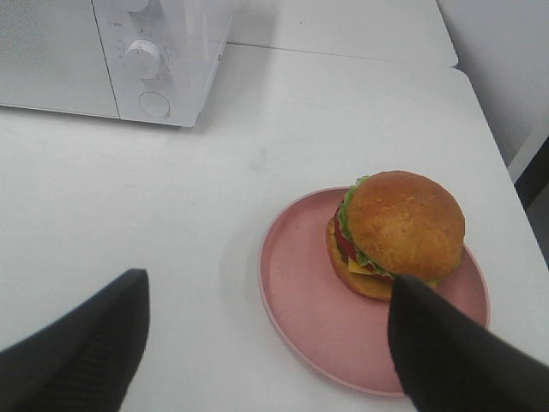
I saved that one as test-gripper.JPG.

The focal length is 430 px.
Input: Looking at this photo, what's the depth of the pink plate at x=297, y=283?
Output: 393mm
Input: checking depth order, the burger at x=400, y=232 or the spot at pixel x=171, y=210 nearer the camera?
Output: the burger at x=400, y=232
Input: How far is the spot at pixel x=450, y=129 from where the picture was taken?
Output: 571mm
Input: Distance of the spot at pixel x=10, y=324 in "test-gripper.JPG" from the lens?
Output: 360mm
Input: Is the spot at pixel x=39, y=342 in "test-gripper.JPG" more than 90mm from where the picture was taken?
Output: no
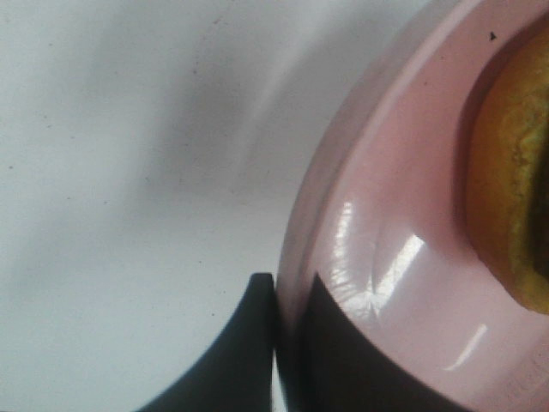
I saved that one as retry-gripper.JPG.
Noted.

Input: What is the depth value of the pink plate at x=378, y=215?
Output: 119mm
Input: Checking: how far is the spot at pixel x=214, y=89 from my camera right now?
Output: 175mm
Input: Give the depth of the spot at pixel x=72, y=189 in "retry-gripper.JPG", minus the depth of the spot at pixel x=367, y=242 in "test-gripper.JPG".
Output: -184mm
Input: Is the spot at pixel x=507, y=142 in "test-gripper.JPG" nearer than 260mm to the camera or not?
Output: no
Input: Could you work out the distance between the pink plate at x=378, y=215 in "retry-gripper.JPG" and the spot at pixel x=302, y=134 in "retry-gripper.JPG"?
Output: 89mm
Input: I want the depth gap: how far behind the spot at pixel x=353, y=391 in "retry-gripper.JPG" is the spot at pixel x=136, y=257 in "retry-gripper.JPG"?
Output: 114mm
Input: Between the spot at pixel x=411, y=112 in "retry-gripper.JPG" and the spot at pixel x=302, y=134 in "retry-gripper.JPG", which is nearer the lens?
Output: the spot at pixel x=411, y=112 in "retry-gripper.JPG"
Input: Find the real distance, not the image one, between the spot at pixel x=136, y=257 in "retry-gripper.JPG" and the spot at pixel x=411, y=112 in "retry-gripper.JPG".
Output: 125mm
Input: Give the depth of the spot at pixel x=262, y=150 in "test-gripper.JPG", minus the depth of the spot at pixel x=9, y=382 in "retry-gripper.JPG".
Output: 351mm
